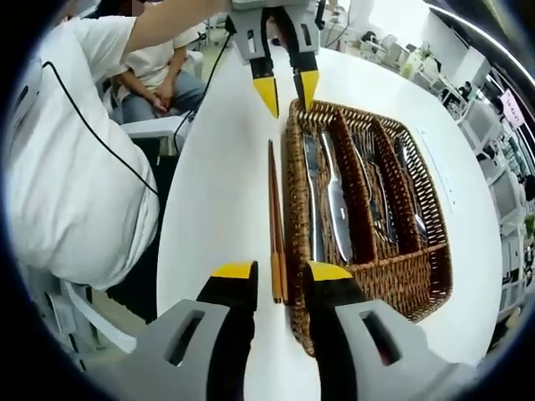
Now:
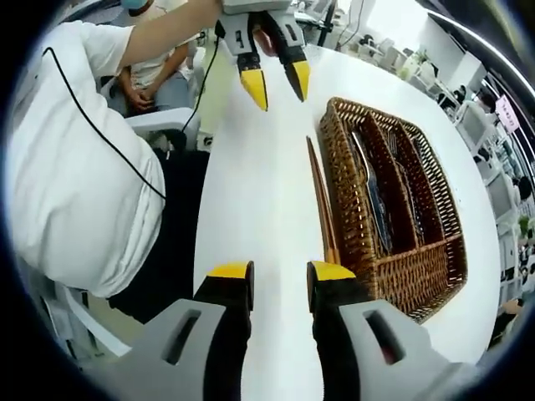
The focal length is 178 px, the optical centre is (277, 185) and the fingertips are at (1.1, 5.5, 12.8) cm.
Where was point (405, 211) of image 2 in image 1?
[367, 218]
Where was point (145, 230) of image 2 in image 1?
[145, 233]
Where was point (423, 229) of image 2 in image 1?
[398, 236]
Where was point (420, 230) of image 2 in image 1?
[394, 237]
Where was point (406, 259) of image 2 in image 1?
[371, 270]
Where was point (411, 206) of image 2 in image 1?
[384, 211]
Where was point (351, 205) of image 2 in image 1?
[298, 210]
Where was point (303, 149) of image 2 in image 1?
[264, 153]
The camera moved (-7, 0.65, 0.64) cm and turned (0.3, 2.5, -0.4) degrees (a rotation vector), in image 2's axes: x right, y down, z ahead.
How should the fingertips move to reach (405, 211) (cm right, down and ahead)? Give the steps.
In image 1: (367, 218)
Lens distortion: too large to triangulate
Estimated depth: about 18.3 cm
Right of the camera: about 16.5 cm
Down from the camera: about 3.3 cm
From the fingertips = (right, down, depth) - fingertips = (16.5, 3.3, 18.3) - (1.1, 5.5, 12.8) = (15.4, -2.2, 5.5) cm
Is that point where the fingertips would close? no
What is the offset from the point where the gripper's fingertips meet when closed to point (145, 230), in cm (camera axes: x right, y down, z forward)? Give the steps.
In image 1: (145, 233)
Lens distortion: too large to triangulate
Estimated depth: about 21.5 cm
Right of the camera: about -20.7 cm
Down from the camera: about 7.1 cm
From the fingertips = (right, down, depth) - fingertips = (-20.7, 7.1, 21.5) - (1.1, 5.5, 12.8) = (-21.8, 1.6, 8.7) cm
Is that point where the fingertips would close? no
